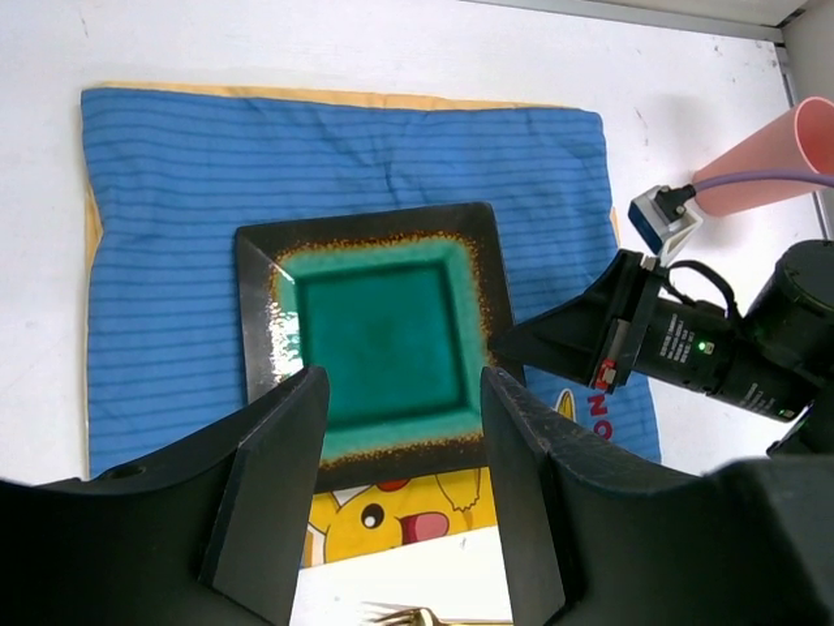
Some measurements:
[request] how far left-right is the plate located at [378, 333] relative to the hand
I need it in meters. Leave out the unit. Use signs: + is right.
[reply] -0.028
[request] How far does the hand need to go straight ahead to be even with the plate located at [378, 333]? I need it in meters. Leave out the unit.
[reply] 0.172
